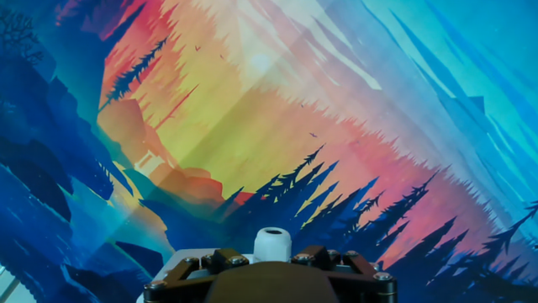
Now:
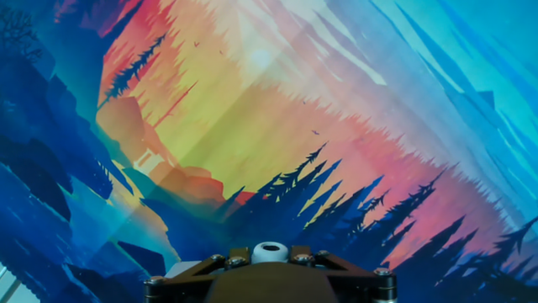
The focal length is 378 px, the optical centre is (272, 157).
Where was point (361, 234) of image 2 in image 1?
[356, 234]
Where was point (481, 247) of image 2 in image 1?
[471, 248]
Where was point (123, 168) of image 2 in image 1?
[124, 169]
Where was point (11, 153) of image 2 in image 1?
[11, 154]
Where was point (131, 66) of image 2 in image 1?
[132, 69]
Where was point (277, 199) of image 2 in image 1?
[275, 200]
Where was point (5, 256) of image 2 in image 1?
[4, 256]
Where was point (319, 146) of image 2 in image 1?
[316, 148]
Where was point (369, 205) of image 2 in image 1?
[364, 206]
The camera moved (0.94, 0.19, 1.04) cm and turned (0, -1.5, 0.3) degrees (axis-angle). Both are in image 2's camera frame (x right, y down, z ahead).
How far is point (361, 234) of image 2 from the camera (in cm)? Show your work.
Same point in image 1: (356, 234)
Lens distortion: small
Without the rotation = (356, 234) rotated by (0, 1.5, -0.3) degrees = (367, 234)
Shift in x = 367 - 361 = 6 px, too small to triangulate
Depth: about 42.5 cm
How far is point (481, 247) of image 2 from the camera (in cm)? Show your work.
Same point in image 1: (471, 248)
Lens distortion: small
Without the rotation = (471, 248) rotated by (0, 1.5, -0.3) degrees = (484, 248)
Shift in x = 484 - 481 = 3 px, too small to triangulate
Depth: about 41.9 cm
